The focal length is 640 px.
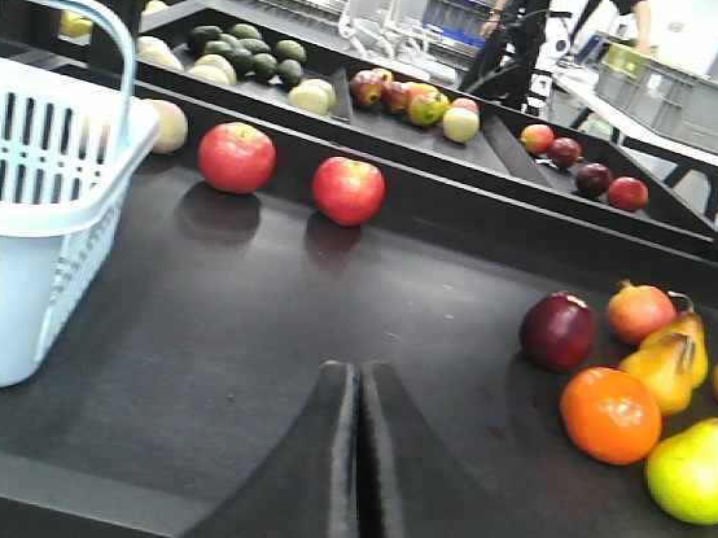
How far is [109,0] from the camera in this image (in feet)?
2.953

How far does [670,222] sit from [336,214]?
83.3 centimetres

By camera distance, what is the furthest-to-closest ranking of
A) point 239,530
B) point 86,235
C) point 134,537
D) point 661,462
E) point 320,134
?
1. point 320,134
2. point 661,462
3. point 86,235
4. point 134,537
5. point 239,530

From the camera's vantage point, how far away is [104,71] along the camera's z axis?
0.921m

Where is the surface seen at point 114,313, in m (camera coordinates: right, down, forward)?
(-0.212, 0.038, 0.560)

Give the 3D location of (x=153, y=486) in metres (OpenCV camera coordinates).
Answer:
(-0.131, 0.139, 0.416)

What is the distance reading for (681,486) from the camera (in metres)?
0.537

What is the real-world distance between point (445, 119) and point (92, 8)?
46.13 inches

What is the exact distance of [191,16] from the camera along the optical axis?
58.74 inches

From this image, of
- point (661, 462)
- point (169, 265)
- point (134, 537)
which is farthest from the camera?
point (169, 265)

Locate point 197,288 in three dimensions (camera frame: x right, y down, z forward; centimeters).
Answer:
(-15.9, 1.9, 63.4)

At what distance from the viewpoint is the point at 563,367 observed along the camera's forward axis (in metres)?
0.692

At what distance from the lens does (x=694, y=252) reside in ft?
3.718

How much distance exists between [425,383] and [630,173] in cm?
119.8

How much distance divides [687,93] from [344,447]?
95.68 inches

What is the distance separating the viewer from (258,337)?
1.957 feet

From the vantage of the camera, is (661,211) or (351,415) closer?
(351,415)

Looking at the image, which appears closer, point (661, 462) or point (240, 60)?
point (661, 462)

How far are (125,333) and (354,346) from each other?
0.214 metres

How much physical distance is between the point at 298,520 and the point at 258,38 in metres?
1.660

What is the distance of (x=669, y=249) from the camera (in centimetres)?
103.2

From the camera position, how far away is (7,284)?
39.2 cm

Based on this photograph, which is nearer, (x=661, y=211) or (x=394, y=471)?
(x=394, y=471)
